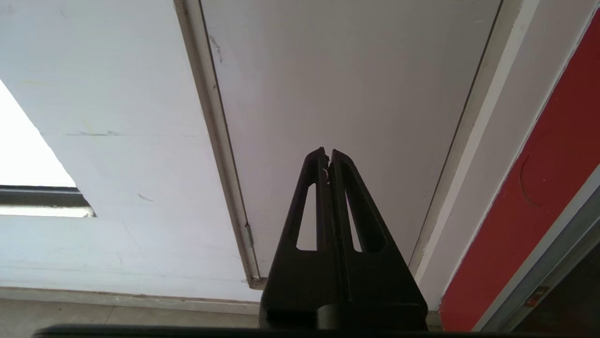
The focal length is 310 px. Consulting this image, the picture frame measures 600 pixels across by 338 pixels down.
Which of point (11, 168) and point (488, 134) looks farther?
point (11, 168)

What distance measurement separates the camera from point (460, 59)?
552 millimetres

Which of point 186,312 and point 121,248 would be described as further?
point 186,312

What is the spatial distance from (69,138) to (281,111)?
50.6 centimetres

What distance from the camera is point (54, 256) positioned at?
106.3 cm

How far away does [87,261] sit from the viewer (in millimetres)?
1060

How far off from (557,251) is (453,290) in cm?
43.9

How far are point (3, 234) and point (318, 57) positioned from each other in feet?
3.891

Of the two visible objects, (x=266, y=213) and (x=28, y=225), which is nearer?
(x=266, y=213)

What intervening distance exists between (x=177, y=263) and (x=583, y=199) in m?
1.048

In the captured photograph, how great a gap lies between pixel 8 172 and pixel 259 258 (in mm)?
805

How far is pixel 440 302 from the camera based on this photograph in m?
1.026

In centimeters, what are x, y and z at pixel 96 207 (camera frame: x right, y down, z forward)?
(-58.4, 10.2, 86.2)

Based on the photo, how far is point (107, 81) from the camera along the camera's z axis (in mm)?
603

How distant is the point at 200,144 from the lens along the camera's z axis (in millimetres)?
685

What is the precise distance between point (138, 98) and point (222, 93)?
0.562ft

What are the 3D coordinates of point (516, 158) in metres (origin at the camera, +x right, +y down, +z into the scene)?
(0.449, -0.027, 0.634)

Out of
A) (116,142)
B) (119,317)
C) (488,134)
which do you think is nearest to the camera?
(488,134)

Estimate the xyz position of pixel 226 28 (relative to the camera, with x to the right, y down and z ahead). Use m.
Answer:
(-0.135, -0.257, 0.549)

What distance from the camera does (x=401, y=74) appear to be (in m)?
0.577

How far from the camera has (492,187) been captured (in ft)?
2.271

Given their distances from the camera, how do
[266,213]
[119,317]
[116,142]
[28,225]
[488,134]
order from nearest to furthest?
1. [488,134]
2. [116,142]
3. [266,213]
4. [28,225]
5. [119,317]

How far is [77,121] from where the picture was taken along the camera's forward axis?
0.672 metres
